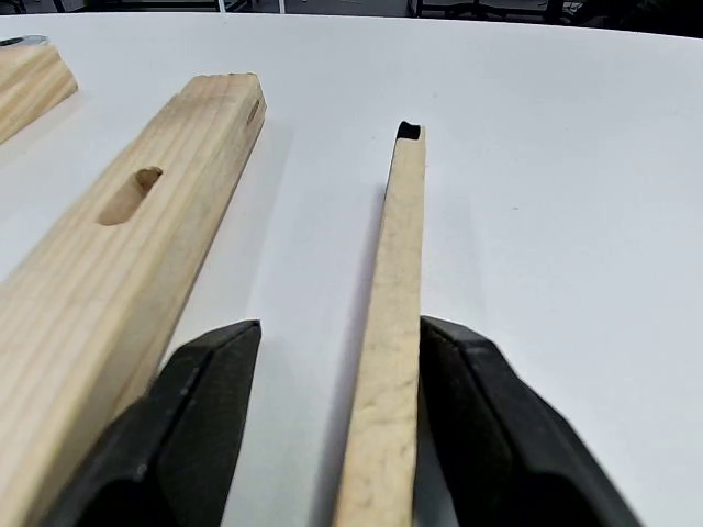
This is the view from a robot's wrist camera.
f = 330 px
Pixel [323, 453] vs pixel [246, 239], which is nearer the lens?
pixel [323, 453]

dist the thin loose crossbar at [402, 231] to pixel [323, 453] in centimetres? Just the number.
6.4

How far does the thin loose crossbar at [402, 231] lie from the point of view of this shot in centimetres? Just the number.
9.6

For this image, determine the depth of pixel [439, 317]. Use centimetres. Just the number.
11.1

